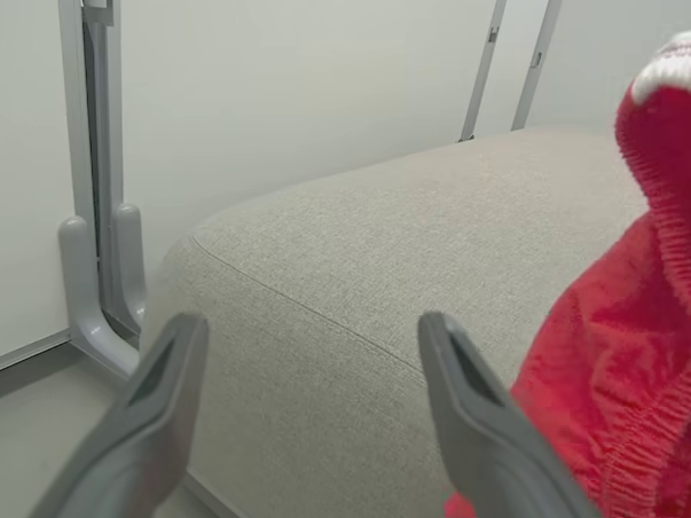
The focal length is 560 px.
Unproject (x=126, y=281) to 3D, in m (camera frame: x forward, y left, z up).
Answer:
(0.788, 0.311, -0.032)

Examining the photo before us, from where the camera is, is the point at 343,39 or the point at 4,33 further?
the point at 343,39

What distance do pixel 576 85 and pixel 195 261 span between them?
1.142 m

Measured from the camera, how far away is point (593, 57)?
1.281 metres

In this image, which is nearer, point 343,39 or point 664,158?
point 664,158

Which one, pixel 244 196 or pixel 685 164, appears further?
pixel 244 196

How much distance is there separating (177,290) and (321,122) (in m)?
0.619

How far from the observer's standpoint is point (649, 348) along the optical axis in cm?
16.6

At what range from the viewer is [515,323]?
0.382 metres

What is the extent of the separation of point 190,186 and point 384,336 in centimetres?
54.9

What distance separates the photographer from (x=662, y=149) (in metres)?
0.168

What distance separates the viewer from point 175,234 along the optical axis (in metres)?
0.846

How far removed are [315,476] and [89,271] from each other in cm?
49.1

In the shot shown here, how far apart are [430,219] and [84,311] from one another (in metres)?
0.507

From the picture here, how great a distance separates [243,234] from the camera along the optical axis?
487mm

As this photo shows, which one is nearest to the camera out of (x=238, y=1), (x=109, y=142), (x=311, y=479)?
(x=311, y=479)

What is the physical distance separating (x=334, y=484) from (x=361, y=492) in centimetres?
2.4

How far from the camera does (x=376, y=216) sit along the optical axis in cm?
51.2

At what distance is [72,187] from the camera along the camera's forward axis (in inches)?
26.84

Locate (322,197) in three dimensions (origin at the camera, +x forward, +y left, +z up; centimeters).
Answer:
(55.6, 2.2, 6.0)

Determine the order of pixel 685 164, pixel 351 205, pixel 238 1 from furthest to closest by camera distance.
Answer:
1. pixel 238 1
2. pixel 351 205
3. pixel 685 164

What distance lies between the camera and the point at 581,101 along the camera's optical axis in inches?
52.06

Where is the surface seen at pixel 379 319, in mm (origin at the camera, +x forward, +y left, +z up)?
(391, -24, -42)
